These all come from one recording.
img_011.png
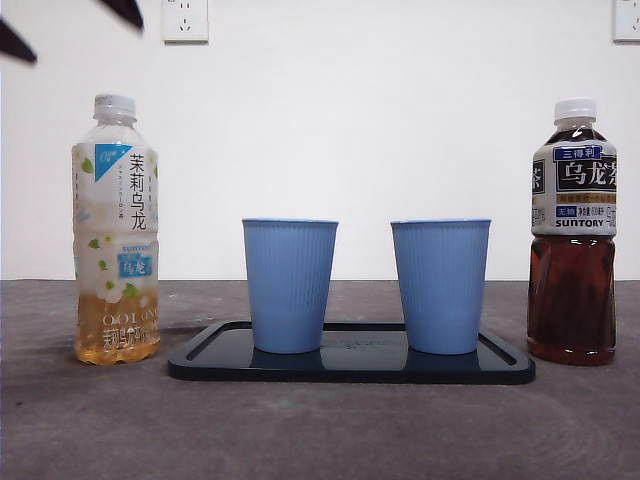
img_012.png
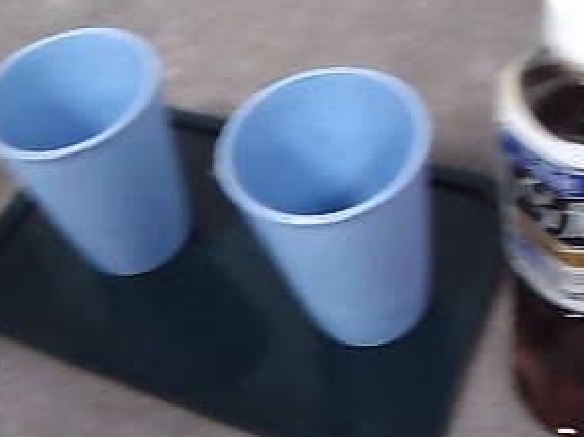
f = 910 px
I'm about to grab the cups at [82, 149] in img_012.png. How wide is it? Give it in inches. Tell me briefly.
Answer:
The breadth of the cups at [82, 149] in img_012.png is about 2.9 inches.
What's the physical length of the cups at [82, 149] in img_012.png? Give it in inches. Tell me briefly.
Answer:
The actual length of the cups at [82, 149] in img_012.png is close to 4.8 inches.
